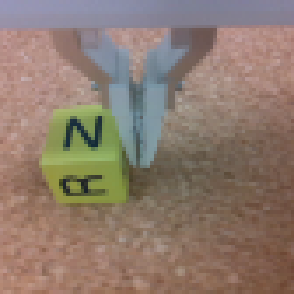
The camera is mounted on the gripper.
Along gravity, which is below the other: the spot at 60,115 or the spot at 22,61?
the spot at 22,61
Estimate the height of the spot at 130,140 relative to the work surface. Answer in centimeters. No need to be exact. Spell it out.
two centimetres
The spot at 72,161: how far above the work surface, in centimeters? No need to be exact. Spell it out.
two centimetres
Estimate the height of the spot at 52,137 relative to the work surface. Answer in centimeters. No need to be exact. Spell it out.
two centimetres
